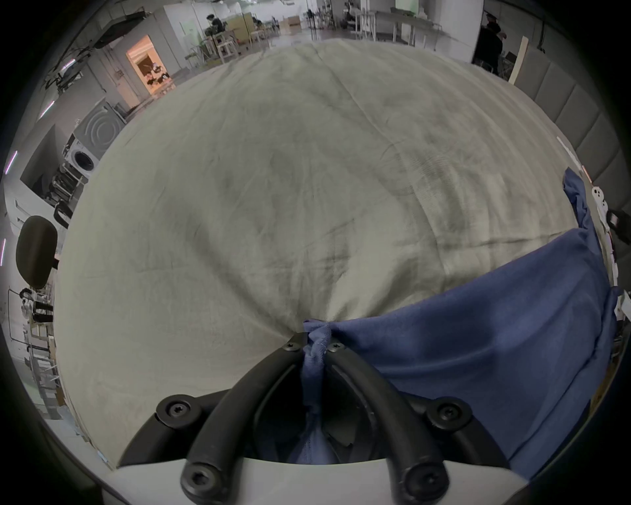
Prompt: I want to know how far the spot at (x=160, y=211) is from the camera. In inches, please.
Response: 5.5 in

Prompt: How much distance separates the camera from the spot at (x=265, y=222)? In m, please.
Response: 0.135 m

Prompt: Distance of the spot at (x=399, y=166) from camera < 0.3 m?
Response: yes

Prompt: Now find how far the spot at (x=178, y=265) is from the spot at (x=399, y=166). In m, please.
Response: 0.190 m

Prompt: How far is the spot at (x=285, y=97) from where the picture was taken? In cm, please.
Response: 17.9 cm

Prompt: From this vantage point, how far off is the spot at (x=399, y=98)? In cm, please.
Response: 16.3 cm

